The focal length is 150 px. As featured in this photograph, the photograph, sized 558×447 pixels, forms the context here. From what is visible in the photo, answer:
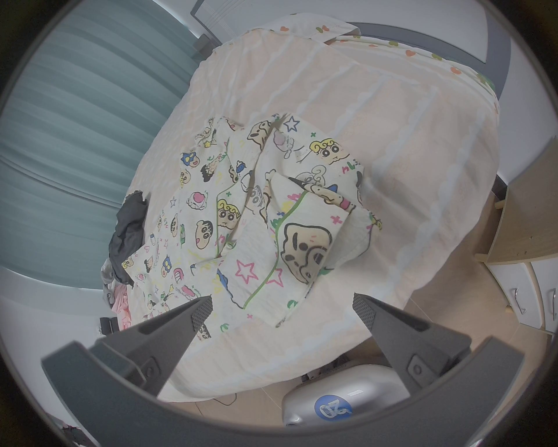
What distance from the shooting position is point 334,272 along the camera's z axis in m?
0.138

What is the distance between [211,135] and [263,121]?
0.616 feet

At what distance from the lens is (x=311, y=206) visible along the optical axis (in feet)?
0.399

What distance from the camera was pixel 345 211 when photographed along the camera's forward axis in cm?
11.1

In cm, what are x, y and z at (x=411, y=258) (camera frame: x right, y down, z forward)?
(12.8, 3.4, 11.3)

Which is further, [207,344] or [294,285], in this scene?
[207,344]

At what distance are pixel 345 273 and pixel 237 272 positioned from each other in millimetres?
112

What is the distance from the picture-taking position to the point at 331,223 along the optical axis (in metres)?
0.113

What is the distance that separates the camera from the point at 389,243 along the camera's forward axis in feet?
0.409

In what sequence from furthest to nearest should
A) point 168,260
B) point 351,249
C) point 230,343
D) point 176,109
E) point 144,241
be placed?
point 176,109 > point 144,241 > point 168,260 > point 230,343 > point 351,249

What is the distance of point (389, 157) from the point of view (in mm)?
134

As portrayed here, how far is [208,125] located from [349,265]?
427 mm

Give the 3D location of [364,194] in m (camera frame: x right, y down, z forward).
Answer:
(0.090, -0.031, 0.145)

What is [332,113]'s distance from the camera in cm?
17.3

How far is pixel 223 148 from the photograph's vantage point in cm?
25.7

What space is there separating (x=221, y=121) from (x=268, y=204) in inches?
8.03

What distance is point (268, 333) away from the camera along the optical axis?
0.498ft

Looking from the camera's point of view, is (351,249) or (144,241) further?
(144,241)

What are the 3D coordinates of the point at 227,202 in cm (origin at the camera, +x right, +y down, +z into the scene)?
(-7.5, -3.0, 21.4)

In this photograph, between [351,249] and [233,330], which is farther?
[233,330]

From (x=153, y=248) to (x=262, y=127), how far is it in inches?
17.07

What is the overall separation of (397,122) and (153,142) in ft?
4.474

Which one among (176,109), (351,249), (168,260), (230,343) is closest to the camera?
(351,249)
